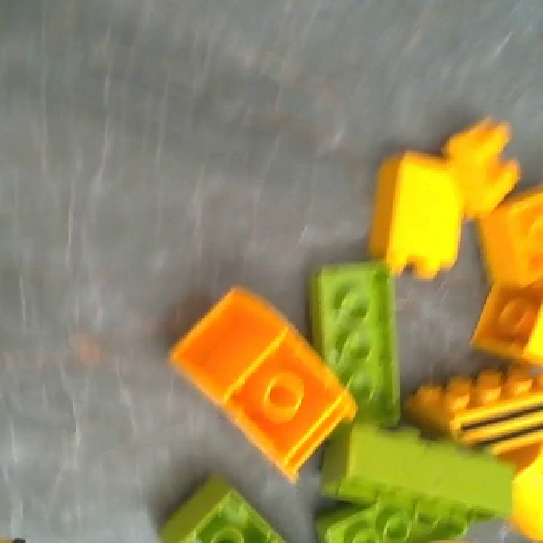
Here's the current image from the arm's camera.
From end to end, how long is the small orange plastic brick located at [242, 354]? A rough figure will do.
~6 cm
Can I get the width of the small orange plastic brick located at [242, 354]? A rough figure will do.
~3 cm
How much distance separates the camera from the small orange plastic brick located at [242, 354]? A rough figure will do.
~19 cm
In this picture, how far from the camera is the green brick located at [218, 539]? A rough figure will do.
~22 cm
